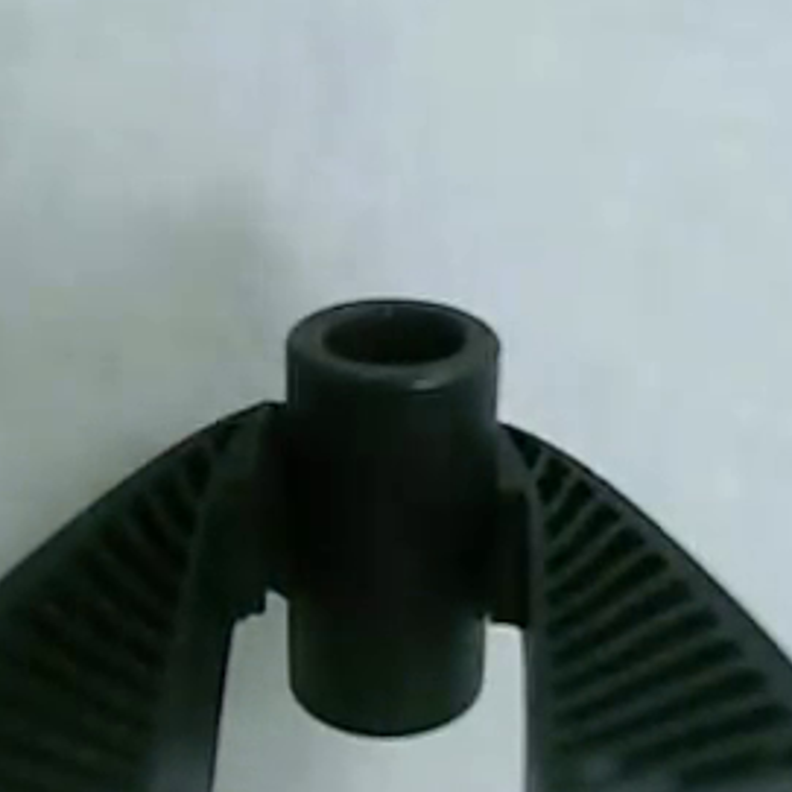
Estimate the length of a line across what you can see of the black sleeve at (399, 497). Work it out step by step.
True span: about 4.0 cm
Edges: (394, 735), (404, 303)
Apparent span = sqrt((404 - 394)^2 + (735 - 303)^2) = 432 px
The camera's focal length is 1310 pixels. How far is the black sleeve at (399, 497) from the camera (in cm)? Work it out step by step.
Depth = focal length * true span / apparent span = 1310 * 4.0 / 432 = 12.1 cm
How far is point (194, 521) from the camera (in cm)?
11.1
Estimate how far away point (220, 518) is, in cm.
11.1
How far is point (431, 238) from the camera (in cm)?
15.2
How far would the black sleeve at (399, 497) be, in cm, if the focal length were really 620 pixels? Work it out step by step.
Depth = focal length * true span / apparent span = 620 * 4.0 / 432 = 5.7 cm
